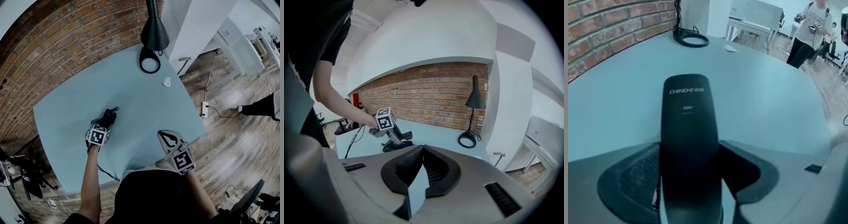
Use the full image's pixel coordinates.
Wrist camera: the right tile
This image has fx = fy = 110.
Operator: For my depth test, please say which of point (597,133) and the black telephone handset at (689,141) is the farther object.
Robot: Point (597,133)
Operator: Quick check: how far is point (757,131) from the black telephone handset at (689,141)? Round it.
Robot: 7 inches
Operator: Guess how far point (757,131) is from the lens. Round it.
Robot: 9 inches
